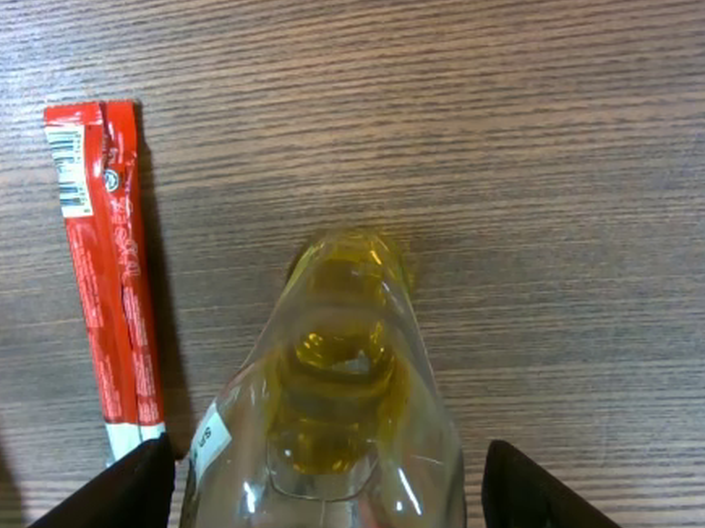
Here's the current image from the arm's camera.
[request] Range to the spot at pixel (x=642, y=196)?
A: 18.9 cm
B: 12.6 cm
C: 42.1 cm
D: 28.2 cm
[reply] A
[request] Estimate the real-world distance between the spot at pixel (x=136, y=110) and the spot at pixel (x=642, y=196).
A: 26.8 cm
B: 18.3 cm
[reply] B
[request] How far is the spot at pixel (x=587, y=219) from where the picture was taken?
A: 19.1 cm
B: 10.0 cm
[reply] A
[request] Would you say the spot at pixel (x=496, y=303) sits under 26 cm away from the camera?
A: No
B: Yes
[reply] B
[request] distance from the spot at pixel (x=587, y=219) to the spot at pixel (x=496, y=303)?
A: 4.4 cm
B: 19.5 cm
C: 9.2 cm
[reply] A
[request] Between the spot at pixel (x=245, y=26) and the spot at pixel (x=17, y=481), which is nearer the lens?
A: the spot at pixel (x=17, y=481)
B: the spot at pixel (x=245, y=26)
[reply] B
[request] How far away from the viewer does the spot at pixel (x=136, y=110) sit?
A: 10.9 cm
B: 18.7 cm
C: 6.4 cm
D: 3.7 cm
[reply] B
